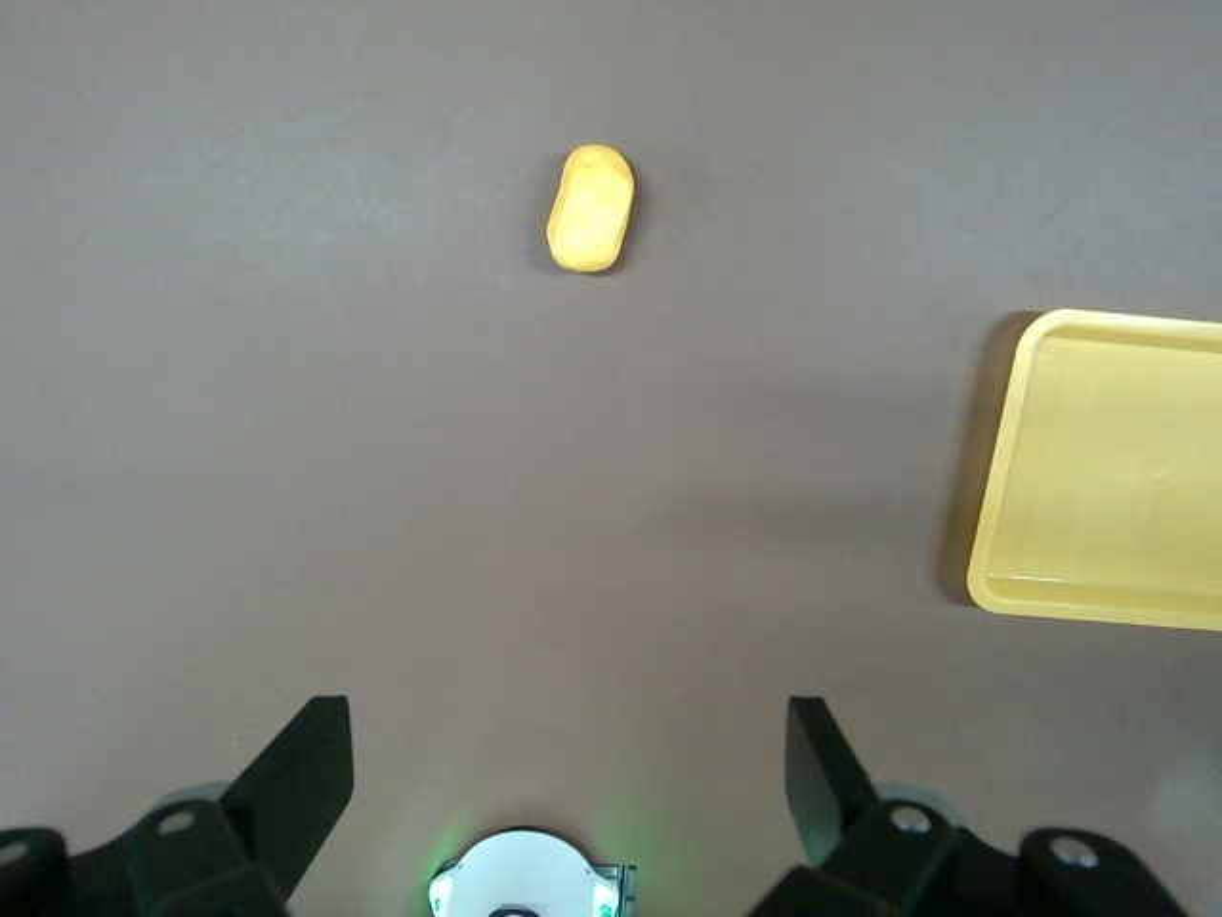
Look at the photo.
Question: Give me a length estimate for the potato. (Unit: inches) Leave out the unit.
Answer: 3.7

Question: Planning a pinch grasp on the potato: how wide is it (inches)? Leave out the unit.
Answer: 2.2

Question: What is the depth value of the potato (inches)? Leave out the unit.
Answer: 21.1

